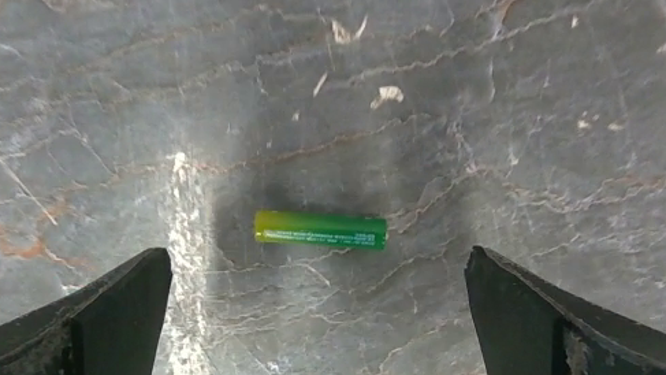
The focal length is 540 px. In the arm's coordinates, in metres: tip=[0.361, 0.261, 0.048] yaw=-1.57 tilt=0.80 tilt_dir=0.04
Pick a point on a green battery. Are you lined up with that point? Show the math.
Green battery: pixel (274, 225)
Going straight down, the gripper lands at: (320, 246)
Offset right in the image: about -0.015 m
Offset up in the image: about 0.007 m
Image right, in the arm's axes = (cos(yaw), sin(yaw)) = (cos(-1.57), sin(-1.57)) = (0.001, -1.000)
Image up, in the arm's axes = (-sin(yaw), cos(yaw)) = (1.000, 0.001)
Move = offset right * image right + offset up * image up = -0.015 * (0.001, -1.000) + 0.007 * (1.000, 0.001) = (0.007, 0.015) m
Goal = tip + move = (0.361, 0.261) + (0.007, 0.015) = (0.368, 0.276) m
Length of the move = sqrt(0.007^2 + 0.015^2) = 0.017 m
Lined up (within 0.02 m)? 0.017 < 0.02, so yes
